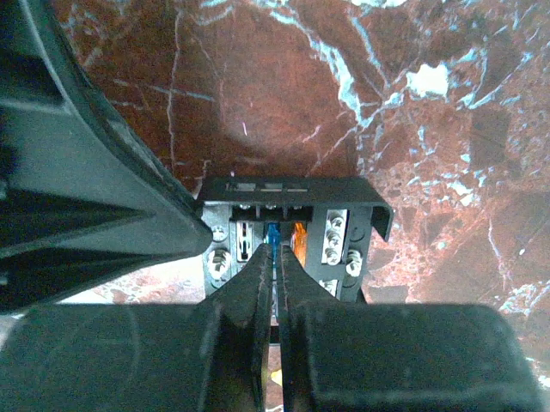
[request] At what distance from the camera does the point at (38, 127) appear? No need to be exact.
[reply] It's roughly 8 centimeters from the lens.
[request] What's the distance to the point at (133, 239) from the camera position? No need to be exact.
[reply] Roughly 12 centimeters from the viewpoint.
[request] Is the point at (179, 131) farther from the camera than the point at (421, 254)? Return a boolean.
[reply] false
